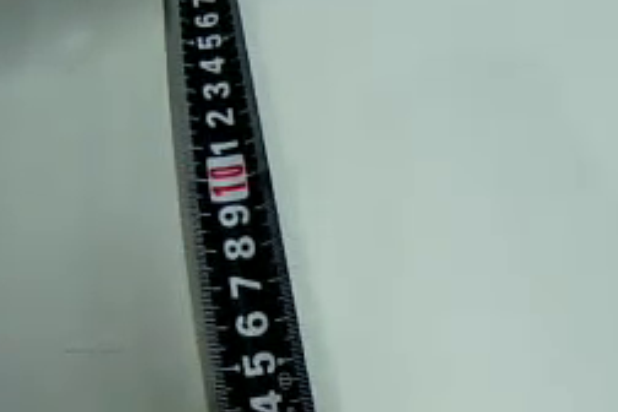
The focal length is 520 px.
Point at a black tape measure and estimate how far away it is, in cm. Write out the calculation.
Location: (253, 356)
Opposite edges: (191, 257), (280, 240)
Apparent size = √((280 − 191)² + (257 − 240)²) = 91 px
True size ≈ 2.2 cm
Distance = focal length × true size / apparent size = 520 × 2.2 / 91 = 12.6 cm
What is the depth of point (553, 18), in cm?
17.2
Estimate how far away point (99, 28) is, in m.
0.170
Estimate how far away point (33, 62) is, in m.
0.167
